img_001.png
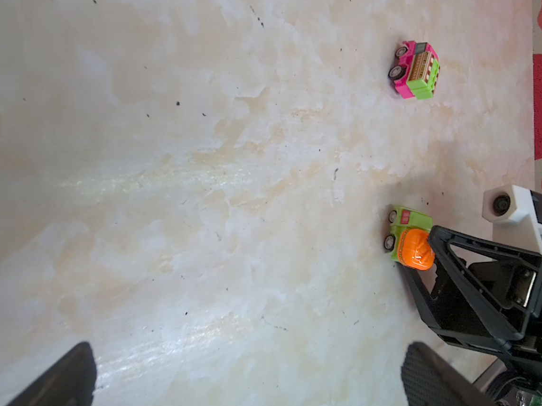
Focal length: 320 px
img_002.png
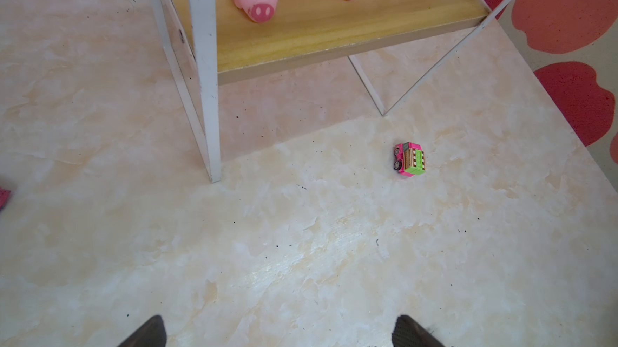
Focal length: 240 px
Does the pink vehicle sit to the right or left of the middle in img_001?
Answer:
right
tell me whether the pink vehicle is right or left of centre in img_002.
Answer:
right
